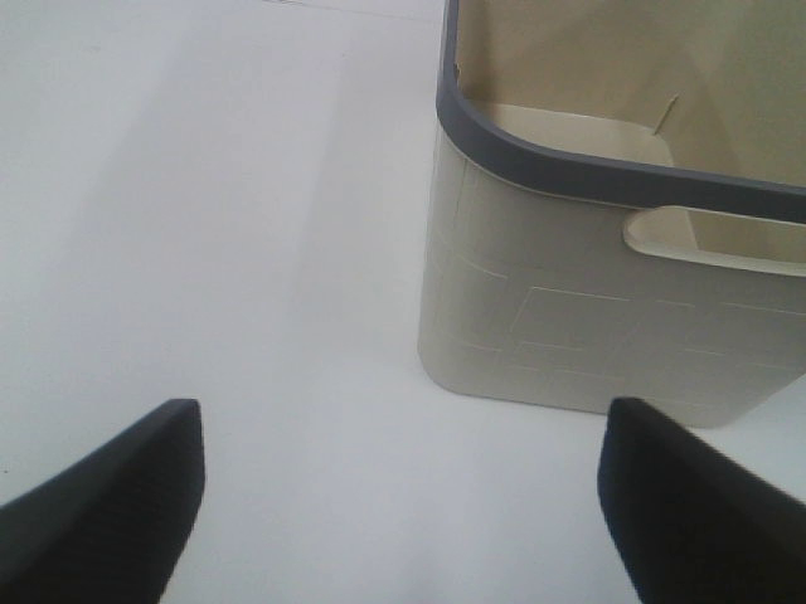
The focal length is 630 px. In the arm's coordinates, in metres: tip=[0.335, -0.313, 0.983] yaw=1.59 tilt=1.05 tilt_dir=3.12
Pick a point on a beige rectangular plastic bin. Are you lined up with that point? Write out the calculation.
Beige rectangular plastic bin: pixel (617, 252)
Going straight down, the gripper lands: below the picture
Error right in the picture: about 0.097 m
Error up in the picture: about 0.123 m
Picture right, in the arm's axes = (cos(yaw), sin(yaw)) = (cos(1.59), sin(1.59)) = (-0.019, 1.000)
Picture up, in the arm's axes = (-sin(yaw), cos(yaw)) = (-1.000, -0.019)
Move = error right * picture right + error up * picture up = 0.097 * (-0.019, 1.000) + 0.123 * (-1.000, -0.019) = (-0.125, 0.095) m
Goal = tip + move = (0.335, -0.313) + (-0.125, 0.095) = (0.210, -0.218) m
Length of the move = sqrt((-0.125)^2 + 0.095^2) = 0.157 m
Lined up (within 0.02 m)? 0.157 >= 0.02, so no
